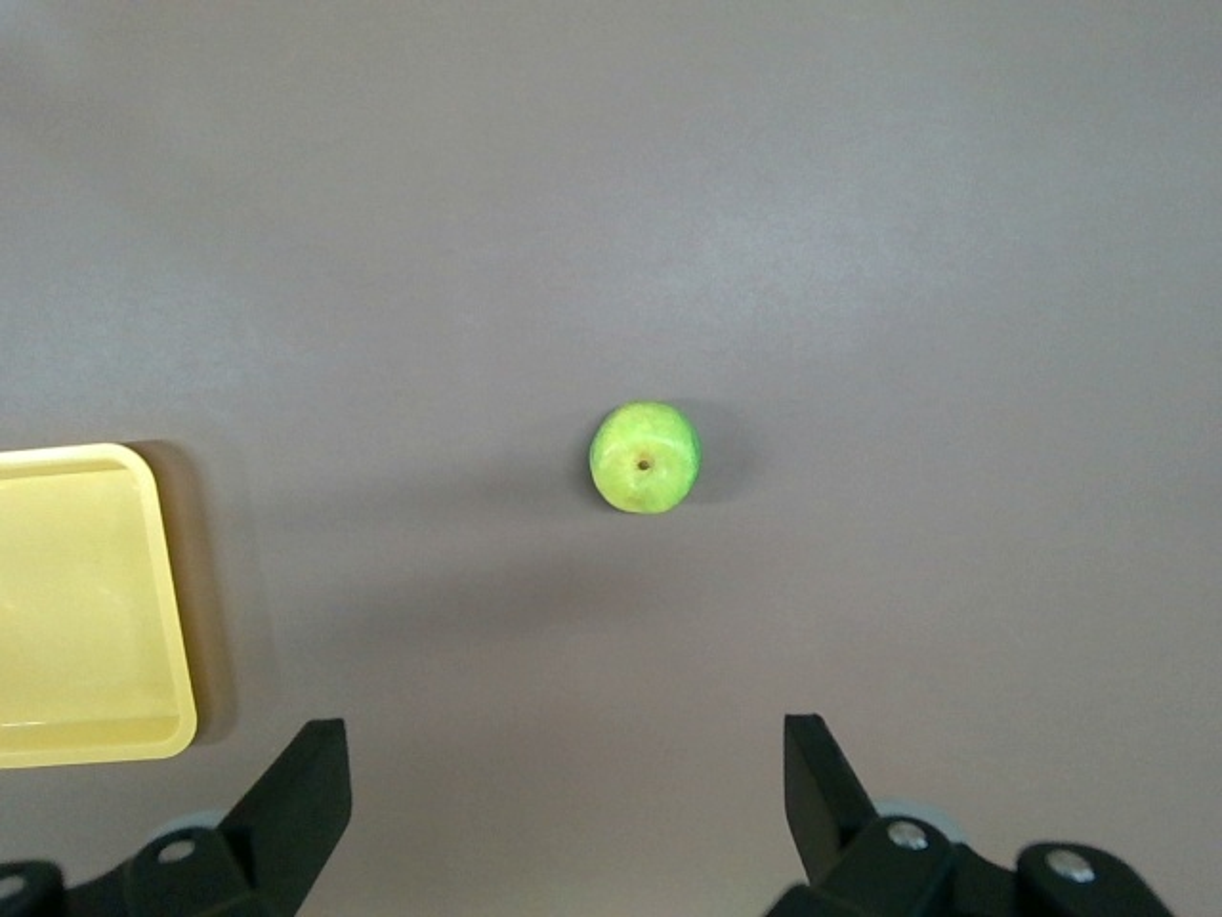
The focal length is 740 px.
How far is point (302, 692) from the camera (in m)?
0.62
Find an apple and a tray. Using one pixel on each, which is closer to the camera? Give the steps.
Apple: pixel (646, 459), depth ≈ 51.4 cm
Tray: pixel (77, 602), depth ≈ 61.9 cm
Depths: 51.4 < 61.9
Closer to the camera: apple
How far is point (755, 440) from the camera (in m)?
0.57
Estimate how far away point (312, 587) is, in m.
0.61
